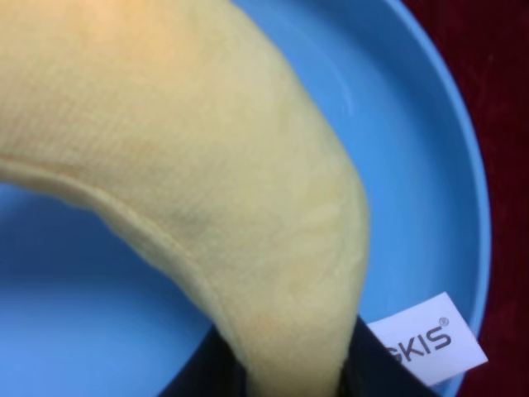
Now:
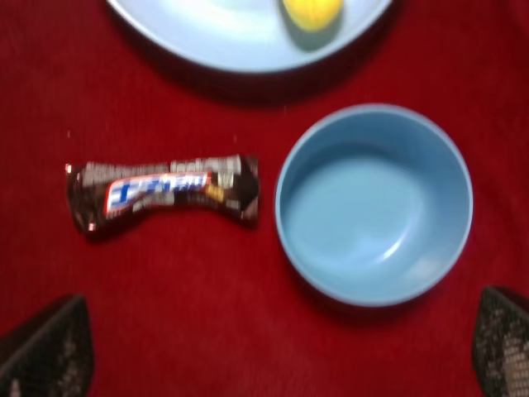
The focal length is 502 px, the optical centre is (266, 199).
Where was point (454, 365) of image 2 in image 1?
out of view
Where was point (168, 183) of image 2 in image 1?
out of view
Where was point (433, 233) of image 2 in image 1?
out of view
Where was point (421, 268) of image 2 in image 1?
out of view
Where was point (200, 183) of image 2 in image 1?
out of view
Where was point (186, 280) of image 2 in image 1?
out of view
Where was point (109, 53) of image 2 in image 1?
out of view
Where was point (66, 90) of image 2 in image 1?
out of view
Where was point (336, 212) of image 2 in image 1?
out of view
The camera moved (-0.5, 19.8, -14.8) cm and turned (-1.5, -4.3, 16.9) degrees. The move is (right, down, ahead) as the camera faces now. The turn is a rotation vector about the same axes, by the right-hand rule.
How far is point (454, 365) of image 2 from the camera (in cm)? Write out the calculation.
Match in image 1: out of view, so can't triangulate
Estimated depth ≈ 34.7 cm
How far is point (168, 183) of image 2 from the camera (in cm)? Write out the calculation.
Match in image 1: out of view, so can't triangulate
Estimated depth ≈ 29.9 cm
